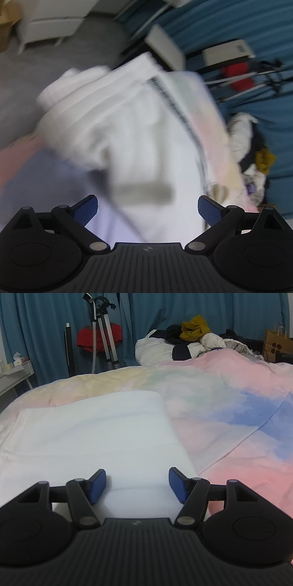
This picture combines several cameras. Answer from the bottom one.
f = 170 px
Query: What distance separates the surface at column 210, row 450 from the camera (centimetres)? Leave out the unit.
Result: 21.8
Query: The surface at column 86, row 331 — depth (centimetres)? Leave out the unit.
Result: 117.6
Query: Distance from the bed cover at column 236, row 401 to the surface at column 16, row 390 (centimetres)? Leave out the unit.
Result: 224.9
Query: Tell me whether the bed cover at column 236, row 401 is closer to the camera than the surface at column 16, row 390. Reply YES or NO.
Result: YES
